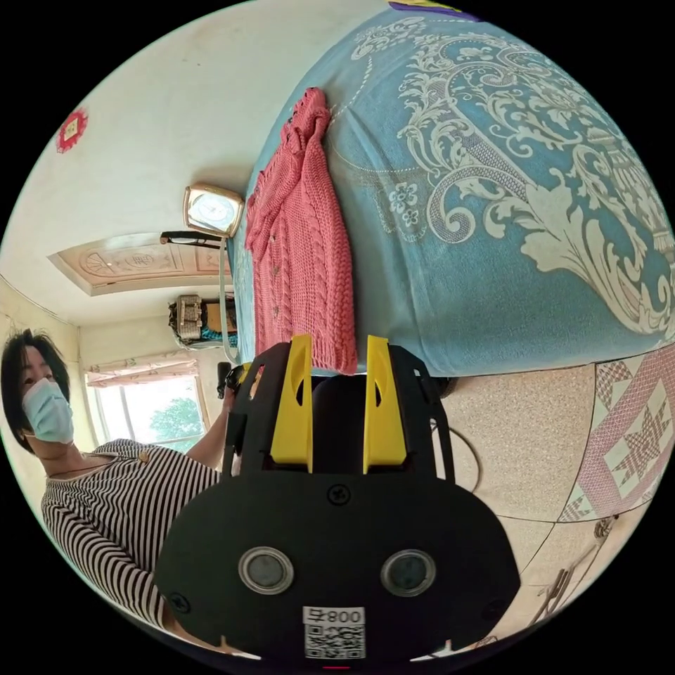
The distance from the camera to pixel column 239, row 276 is 38.1 inches.
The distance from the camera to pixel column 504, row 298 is 4.2 inches.
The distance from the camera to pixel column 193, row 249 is 53.2 inches.
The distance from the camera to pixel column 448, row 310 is 5.7 inches.
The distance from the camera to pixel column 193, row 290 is 76.3 inches.
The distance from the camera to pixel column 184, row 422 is 98.9 inches.
